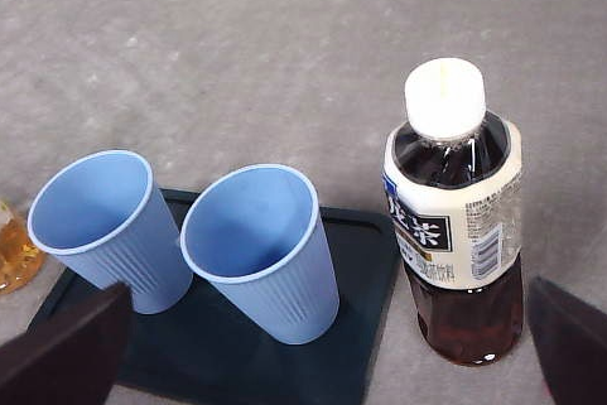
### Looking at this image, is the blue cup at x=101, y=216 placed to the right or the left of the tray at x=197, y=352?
left

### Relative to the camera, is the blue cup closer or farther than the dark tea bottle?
farther

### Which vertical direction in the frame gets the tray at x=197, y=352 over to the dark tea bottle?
up

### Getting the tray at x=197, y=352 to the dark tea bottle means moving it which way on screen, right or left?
right

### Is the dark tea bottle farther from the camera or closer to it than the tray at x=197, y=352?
closer

